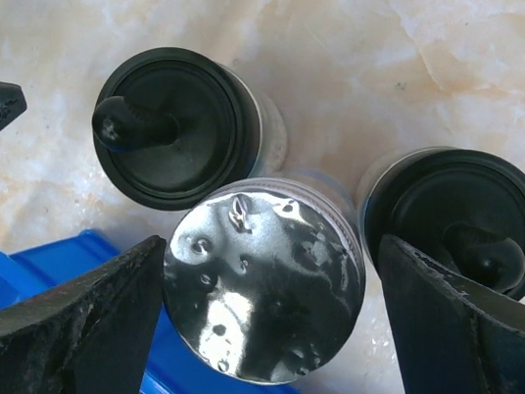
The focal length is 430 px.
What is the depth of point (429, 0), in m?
0.244
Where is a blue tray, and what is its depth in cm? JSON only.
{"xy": [2, 278], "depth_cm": 20.8}
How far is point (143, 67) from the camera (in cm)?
15.8
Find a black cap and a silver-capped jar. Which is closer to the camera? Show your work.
Black cap: at (175, 115), depth ≈ 15.6 cm
Silver-capped jar: at (264, 270), depth ≈ 11.4 cm
Depths: 11.4 < 15.6
Closer: silver-capped jar
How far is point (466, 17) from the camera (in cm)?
24.2
